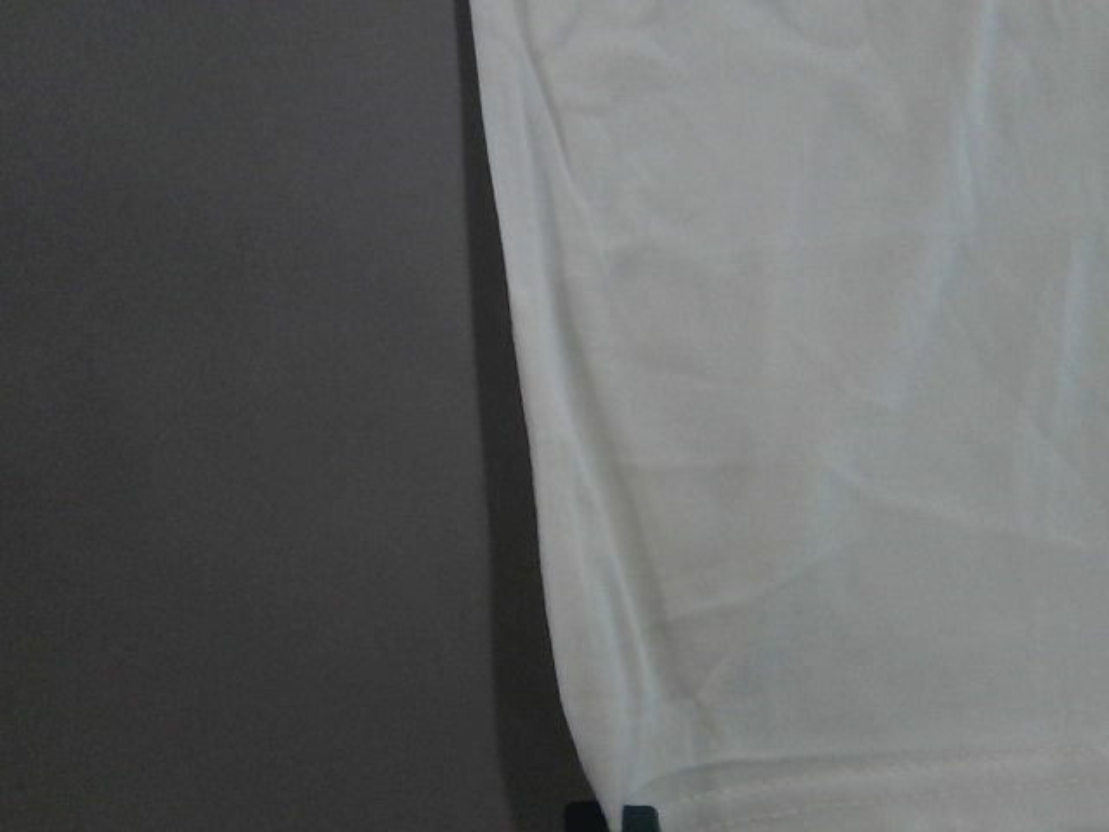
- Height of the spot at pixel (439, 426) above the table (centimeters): 0.0
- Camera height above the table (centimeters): 17.6
